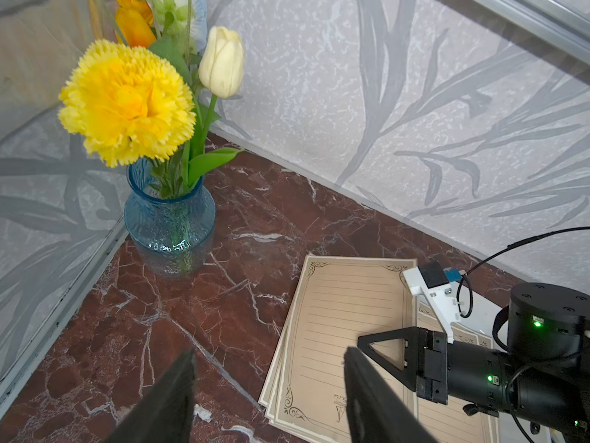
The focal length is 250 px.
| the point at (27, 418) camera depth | 11 in |
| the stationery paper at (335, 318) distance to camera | 16 in |
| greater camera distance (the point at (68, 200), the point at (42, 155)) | the point at (68, 200) |
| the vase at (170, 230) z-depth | 12 in |
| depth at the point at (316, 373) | 15 in |
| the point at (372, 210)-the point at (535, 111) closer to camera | the point at (535, 111) |
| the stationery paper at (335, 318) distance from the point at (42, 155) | 17 in |
